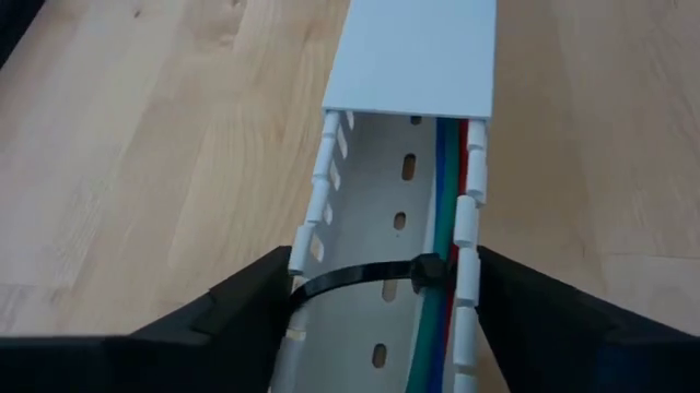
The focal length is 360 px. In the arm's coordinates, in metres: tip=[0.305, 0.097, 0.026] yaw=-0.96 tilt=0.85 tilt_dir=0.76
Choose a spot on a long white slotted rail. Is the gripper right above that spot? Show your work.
Long white slotted rail: pixel (372, 207)
Going straight down, the gripper lands at: (385, 261)
Offset right in the image ≈ -0.005 m
Offset up in the image ≈ 0.029 m
Image right, in the arm's axes = (cos(yaw), sin(yaw)) = (cos(-0.96), sin(-0.96)) = (0.574, -0.819)
Image up, in the arm's axes = (-sin(yaw), cos(yaw)) = (0.819, 0.574)
Move = offset right × image right + offset up × image up = -0.005 × (0.574, -0.819) + 0.029 × (0.819, 0.574) = (0.021, 0.021) m
New position = tip + move = (0.305, 0.097) + (0.021, 0.021) = (0.326, 0.118) m
Distance to move = √(0.021² + 0.021²) = 0.030 m
Lined up (within 0.02 m)? 0.030 ≥ 0.02, so no
